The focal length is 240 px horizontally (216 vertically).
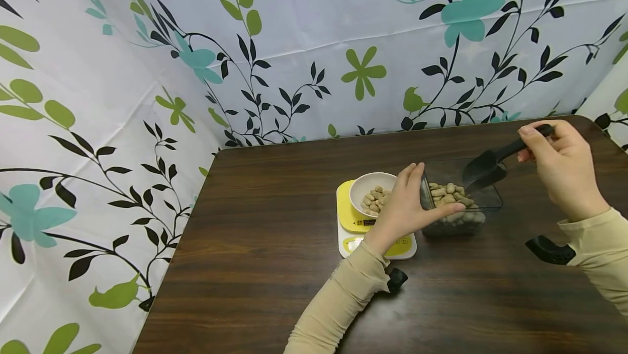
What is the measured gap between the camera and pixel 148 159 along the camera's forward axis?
0.524 metres

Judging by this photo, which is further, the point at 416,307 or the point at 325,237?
the point at 325,237

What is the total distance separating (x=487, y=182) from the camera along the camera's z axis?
0.354m

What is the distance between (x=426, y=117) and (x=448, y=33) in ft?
0.742

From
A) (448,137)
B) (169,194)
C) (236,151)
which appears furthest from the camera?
(236,151)

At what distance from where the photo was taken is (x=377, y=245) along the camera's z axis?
343 millimetres

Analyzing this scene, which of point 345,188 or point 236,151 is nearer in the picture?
point 345,188

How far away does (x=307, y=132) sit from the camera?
2.307 feet

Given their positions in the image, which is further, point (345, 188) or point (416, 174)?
point (345, 188)

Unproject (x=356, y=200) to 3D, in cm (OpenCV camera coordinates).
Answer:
(9.0, 5.5, 50.9)

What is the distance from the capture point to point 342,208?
52.0cm

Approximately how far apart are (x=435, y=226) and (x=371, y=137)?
13.83 inches

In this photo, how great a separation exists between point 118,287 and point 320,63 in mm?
639

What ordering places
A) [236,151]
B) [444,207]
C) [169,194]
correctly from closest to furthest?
[444,207], [169,194], [236,151]

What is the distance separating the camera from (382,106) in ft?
2.063

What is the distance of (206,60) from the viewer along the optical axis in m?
0.541

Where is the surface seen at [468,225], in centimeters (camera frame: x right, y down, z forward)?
(28.0, 9.7, 43.0)

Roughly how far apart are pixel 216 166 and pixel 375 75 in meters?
0.516

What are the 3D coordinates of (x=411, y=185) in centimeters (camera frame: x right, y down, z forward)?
(15.2, 1.5, 37.1)

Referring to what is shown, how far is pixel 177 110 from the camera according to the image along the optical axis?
62.3 centimetres

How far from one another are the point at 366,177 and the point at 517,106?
448mm

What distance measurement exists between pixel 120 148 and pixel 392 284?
1.815 feet

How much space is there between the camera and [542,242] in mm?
314
